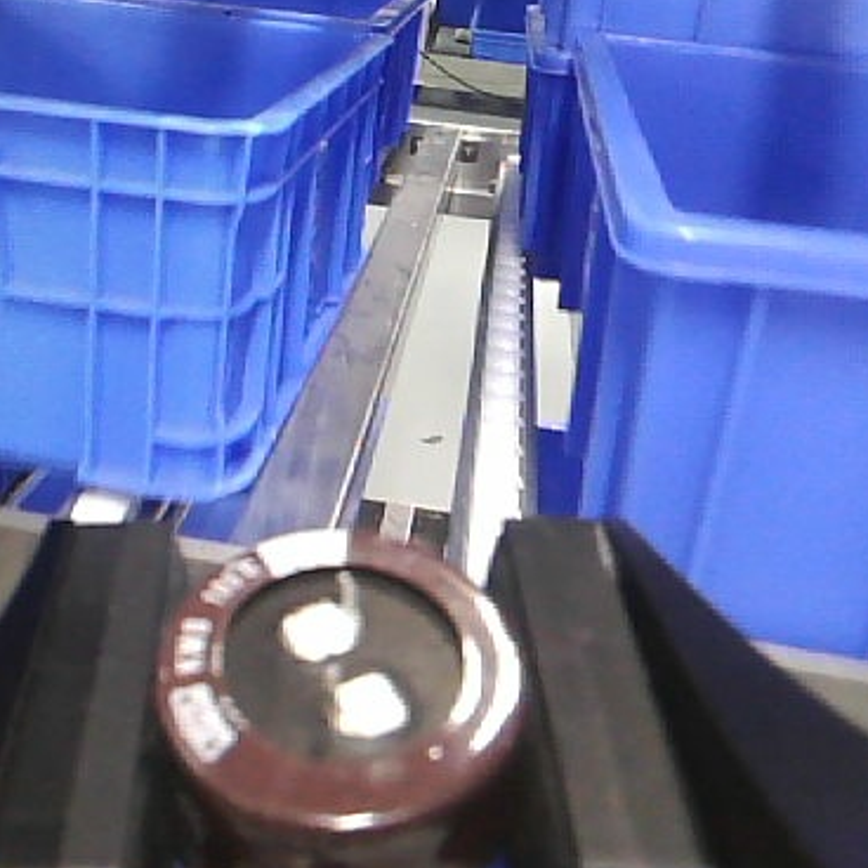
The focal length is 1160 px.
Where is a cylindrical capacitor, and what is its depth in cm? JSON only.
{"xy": [343, 678], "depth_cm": 8.7}
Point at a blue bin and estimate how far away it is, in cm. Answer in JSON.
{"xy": [836, 373], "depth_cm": 36.7}
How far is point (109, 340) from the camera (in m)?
0.46
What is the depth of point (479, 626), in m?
0.09
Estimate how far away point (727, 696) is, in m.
0.08
